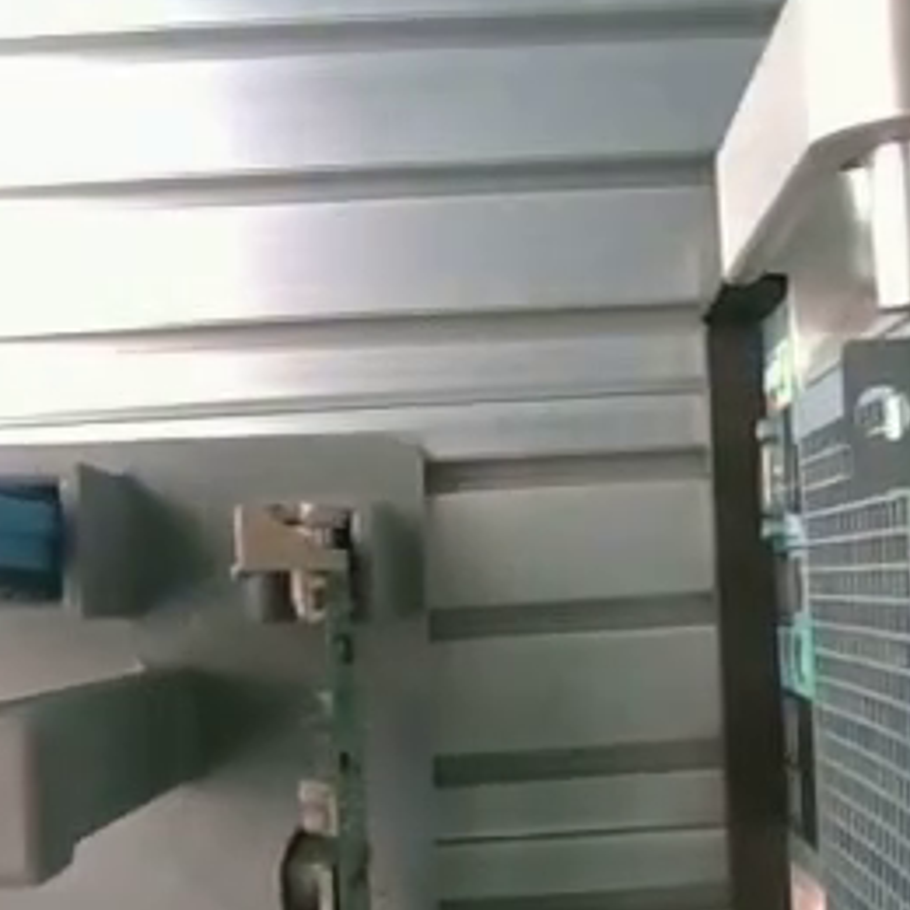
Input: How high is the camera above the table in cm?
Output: 37 cm
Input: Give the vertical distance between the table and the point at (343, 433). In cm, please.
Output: 0 cm
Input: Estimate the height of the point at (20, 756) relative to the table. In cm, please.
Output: 15 cm
